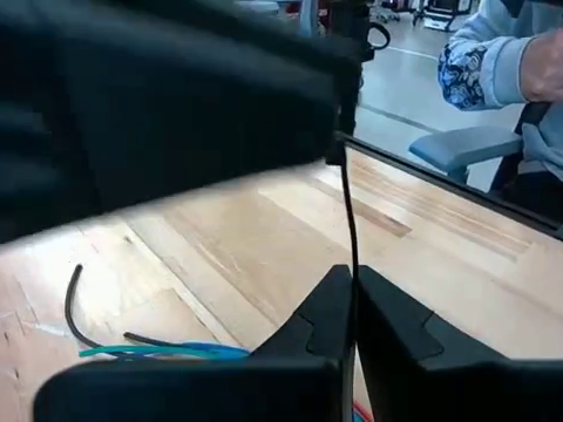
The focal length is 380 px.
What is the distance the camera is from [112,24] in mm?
56

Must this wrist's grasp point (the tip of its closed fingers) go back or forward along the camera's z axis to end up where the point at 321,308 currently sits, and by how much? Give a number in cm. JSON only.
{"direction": "back", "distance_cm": 3.2}

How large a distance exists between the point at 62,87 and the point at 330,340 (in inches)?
2.20

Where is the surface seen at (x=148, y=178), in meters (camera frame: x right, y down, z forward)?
(-0.021, -0.005, 0.062)

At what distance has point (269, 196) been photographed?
28.6 cm

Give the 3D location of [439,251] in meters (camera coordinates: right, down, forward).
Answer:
(0.097, 0.025, 0.226)

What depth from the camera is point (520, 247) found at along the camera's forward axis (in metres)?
0.224

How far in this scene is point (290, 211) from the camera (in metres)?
0.268

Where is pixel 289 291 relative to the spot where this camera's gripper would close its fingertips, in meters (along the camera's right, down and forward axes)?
(-0.016, 0.023, 0.098)

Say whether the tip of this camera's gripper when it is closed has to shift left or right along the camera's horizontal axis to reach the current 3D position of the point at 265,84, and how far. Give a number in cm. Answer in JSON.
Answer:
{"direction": "left", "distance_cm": 2.3}

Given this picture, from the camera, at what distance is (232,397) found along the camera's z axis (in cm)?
3.6

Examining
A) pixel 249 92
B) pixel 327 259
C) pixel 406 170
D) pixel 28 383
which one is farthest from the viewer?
pixel 406 170

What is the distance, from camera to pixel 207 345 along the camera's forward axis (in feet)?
0.591

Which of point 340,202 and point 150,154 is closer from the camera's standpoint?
point 150,154

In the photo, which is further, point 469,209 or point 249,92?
point 469,209

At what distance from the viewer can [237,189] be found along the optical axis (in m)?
0.295

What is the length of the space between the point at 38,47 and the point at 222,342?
152 millimetres

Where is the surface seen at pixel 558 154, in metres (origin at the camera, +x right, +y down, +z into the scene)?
(0.374, -0.077, 0.476)

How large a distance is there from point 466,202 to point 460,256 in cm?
6.4

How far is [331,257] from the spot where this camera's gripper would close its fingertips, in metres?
0.119

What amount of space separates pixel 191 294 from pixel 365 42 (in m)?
0.546

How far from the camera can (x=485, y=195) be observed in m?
0.275

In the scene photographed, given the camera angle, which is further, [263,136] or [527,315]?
[527,315]

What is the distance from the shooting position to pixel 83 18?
0.181ft

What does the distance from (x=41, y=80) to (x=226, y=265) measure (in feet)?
0.576

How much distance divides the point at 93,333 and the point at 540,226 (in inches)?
10.76

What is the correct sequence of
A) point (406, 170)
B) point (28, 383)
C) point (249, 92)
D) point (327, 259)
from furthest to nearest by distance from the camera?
point (406, 170) > point (327, 259) > point (28, 383) > point (249, 92)
